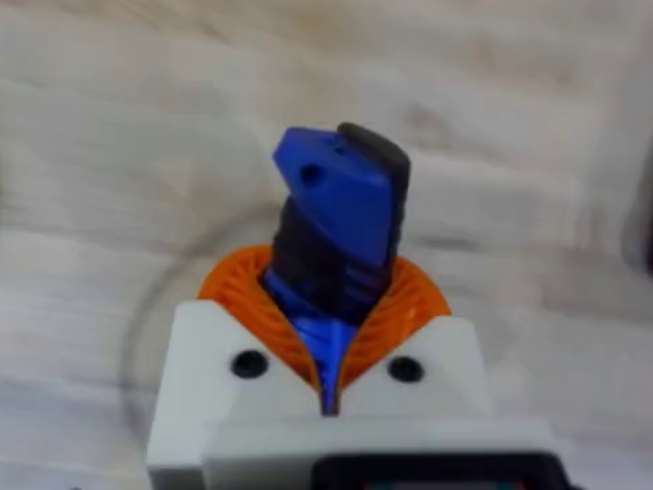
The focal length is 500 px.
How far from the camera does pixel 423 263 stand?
13.50 inches

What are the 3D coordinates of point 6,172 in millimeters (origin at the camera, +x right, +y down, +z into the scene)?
(-204, -46, 312)

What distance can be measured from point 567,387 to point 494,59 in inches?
9.26

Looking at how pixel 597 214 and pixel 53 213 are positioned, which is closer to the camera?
pixel 53 213

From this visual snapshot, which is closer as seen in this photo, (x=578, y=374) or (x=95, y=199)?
(x=95, y=199)

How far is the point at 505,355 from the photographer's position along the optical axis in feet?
1.15

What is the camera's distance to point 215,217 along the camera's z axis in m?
0.33

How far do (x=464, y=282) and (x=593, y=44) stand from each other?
19.1cm

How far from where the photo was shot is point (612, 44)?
352mm

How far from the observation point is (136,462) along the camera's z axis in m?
0.32

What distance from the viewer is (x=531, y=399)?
0.35m

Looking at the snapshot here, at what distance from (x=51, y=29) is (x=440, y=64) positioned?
0.26 metres

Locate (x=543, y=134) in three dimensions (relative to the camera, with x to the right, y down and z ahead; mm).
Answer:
(151, -78, 350)

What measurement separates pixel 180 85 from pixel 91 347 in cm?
18.0

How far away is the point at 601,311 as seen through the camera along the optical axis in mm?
358

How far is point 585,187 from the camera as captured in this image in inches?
13.94

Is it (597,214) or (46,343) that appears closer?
(46,343)

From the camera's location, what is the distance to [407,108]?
1.110 ft

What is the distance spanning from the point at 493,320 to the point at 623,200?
12.7 centimetres

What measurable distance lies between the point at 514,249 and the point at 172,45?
10.59 inches

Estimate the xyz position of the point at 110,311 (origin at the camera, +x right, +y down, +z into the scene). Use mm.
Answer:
(-140, 43, 321)
